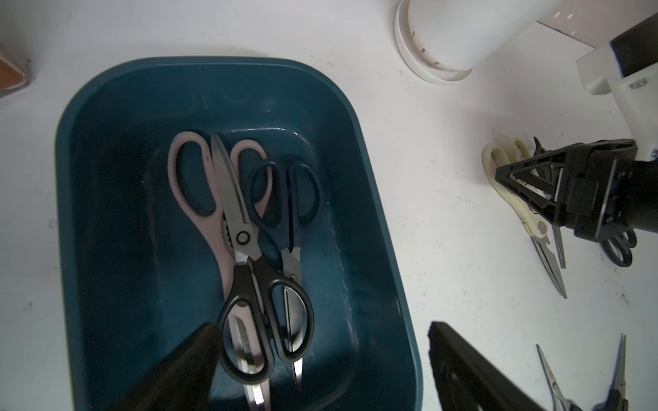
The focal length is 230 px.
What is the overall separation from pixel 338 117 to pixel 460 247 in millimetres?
194

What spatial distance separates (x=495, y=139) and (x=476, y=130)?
32 mm

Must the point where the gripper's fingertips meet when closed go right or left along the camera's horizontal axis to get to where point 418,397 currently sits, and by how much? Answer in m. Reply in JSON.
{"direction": "right", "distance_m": 0.056}

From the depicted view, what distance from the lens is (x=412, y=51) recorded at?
0.871 ft

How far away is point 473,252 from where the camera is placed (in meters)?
0.26

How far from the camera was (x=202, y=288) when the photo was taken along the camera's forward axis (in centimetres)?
16.9

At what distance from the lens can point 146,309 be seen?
0.15 metres

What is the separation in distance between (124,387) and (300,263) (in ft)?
0.39

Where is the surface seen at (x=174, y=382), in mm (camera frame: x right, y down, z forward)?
(-44, 50, 68)

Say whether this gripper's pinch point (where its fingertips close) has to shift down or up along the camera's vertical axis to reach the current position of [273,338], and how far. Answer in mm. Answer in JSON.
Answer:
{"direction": "down", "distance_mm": 39}

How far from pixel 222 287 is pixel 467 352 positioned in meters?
0.16

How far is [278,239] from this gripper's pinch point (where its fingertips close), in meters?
0.09

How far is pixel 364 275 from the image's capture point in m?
0.18

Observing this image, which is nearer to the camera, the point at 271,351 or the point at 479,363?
the point at 479,363

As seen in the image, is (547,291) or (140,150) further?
(547,291)

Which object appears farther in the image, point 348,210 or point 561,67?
point 561,67

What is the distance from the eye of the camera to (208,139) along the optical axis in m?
0.18

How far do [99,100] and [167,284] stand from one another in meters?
0.11

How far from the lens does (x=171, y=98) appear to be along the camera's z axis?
0.492 feet

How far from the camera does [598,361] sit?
28.7cm

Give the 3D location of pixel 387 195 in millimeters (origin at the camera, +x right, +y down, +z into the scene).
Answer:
(64, -6, 238)

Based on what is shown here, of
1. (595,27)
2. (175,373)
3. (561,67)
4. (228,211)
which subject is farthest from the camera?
(595,27)

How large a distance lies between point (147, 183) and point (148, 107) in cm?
5.1

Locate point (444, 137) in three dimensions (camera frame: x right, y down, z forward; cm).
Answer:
(14.5, -7.2, 27.9)

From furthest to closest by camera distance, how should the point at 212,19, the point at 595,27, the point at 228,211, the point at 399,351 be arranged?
the point at 595,27, the point at 212,19, the point at 228,211, the point at 399,351

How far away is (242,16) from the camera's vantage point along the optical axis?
0.743 ft

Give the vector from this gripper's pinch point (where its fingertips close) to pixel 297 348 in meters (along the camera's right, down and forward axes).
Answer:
(-0.021, 0.052, 0.076)
